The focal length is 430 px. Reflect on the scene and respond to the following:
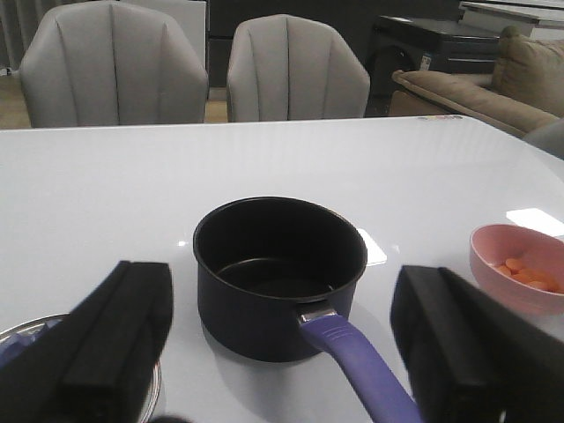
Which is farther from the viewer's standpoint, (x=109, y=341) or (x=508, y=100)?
(x=508, y=100)

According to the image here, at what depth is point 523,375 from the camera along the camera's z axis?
71 millimetres

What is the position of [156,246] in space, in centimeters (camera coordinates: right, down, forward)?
(-15.6, 6.7, 53.4)

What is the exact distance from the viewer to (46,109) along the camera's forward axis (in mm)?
1118

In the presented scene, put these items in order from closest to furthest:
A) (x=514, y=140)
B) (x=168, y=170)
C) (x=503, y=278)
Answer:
1. (x=503, y=278)
2. (x=168, y=170)
3. (x=514, y=140)

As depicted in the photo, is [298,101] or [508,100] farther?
[508,100]

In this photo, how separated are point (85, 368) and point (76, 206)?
57.7cm

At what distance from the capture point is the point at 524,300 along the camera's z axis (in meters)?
0.445

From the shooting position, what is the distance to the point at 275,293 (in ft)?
1.567

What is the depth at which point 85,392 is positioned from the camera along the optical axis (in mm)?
71

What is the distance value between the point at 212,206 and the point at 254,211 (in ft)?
0.502

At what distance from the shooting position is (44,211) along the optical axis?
1.889 feet

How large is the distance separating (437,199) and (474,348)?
675mm

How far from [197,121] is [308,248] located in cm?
86.3

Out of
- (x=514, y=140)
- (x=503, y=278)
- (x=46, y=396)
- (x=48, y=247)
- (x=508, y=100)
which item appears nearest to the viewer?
(x=46, y=396)

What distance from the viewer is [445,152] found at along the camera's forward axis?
0.905 metres

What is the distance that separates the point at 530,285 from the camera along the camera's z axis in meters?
0.505

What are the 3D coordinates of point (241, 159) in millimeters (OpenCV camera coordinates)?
(-74, -59, 779)

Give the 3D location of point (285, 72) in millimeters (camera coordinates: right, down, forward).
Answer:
(10, -383, 1390)

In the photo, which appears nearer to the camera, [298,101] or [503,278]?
[503,278]

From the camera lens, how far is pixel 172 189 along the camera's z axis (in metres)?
0.661

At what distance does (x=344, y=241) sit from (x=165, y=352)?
206 millimetres

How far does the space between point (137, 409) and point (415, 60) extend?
2172 mm
